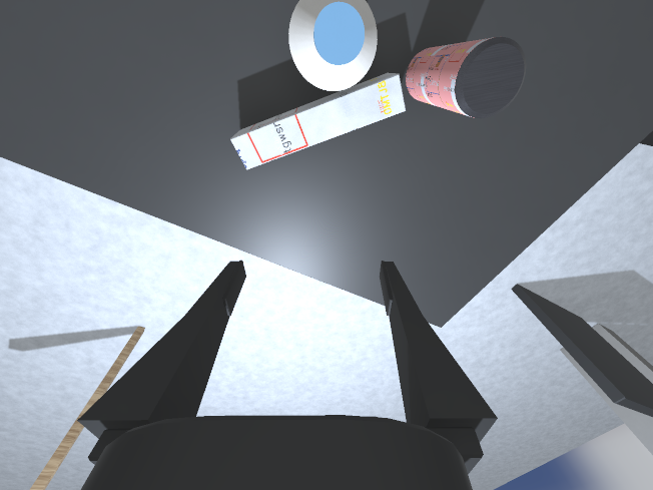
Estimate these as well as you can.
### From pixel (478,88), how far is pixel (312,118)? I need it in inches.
6 in

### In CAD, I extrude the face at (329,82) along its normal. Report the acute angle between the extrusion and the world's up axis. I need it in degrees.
58 degrees

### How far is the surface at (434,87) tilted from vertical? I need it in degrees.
0 degrees

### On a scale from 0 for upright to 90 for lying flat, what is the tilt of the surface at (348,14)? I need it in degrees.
90 degrees

